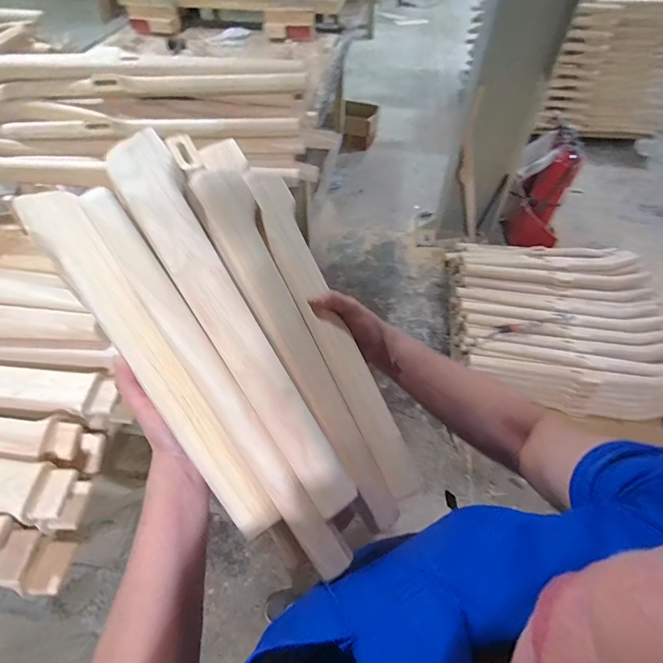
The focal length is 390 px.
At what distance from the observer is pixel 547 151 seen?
72.86 inches

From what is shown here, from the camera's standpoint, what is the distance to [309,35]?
1.99 metres

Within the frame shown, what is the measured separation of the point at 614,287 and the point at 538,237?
1.613 feet

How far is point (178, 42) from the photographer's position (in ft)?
6.70

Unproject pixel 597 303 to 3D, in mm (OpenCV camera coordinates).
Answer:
(1065, -113, 1577)

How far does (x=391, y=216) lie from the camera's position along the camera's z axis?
2341mm

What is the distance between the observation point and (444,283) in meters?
1.99

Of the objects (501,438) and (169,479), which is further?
(501,438)

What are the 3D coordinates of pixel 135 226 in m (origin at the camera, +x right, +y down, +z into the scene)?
(-0.194, -0.104, 0.392)

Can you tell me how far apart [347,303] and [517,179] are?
197.8 cm

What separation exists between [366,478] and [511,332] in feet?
4.03

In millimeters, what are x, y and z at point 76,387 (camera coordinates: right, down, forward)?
(-319, 70, 492)

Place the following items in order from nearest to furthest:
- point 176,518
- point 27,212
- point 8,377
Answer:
1. point 176,518
2. point 27,212
3. point 8,377

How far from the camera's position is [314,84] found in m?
1.73

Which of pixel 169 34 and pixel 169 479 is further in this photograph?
pixel 169 34

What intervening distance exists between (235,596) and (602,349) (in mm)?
1477

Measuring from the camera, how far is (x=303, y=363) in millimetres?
400

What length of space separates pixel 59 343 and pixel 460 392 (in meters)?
0.53

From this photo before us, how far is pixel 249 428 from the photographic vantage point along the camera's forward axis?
0.35m

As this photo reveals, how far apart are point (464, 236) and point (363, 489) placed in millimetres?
2105

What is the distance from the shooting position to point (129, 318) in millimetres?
390

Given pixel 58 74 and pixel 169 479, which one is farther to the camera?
pixel 58 74

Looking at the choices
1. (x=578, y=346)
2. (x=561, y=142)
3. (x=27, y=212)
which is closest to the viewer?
(x=27, y=212)
